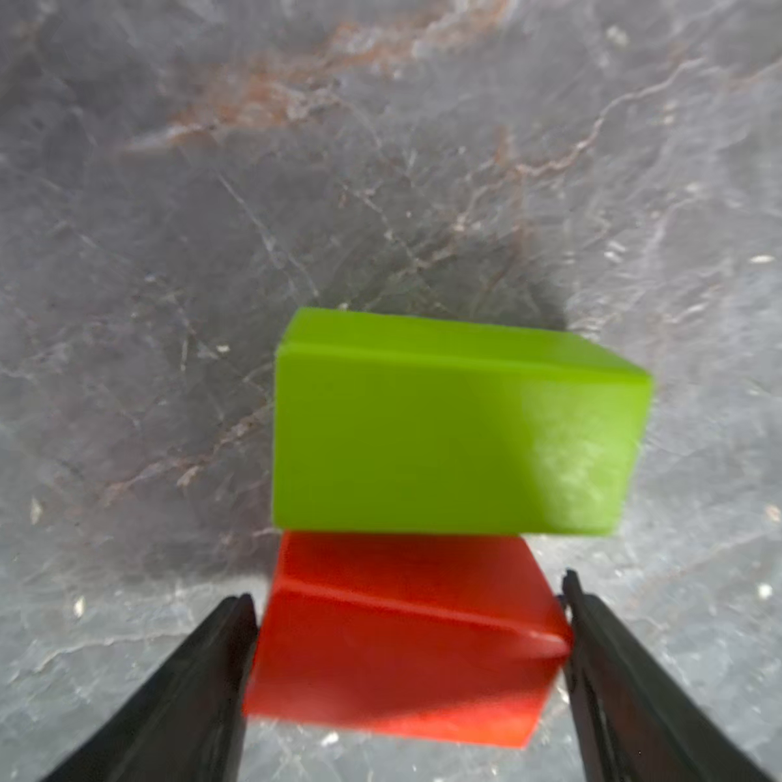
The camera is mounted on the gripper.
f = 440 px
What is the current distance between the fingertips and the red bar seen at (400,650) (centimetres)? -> Around 2 centimetres, I'd say.
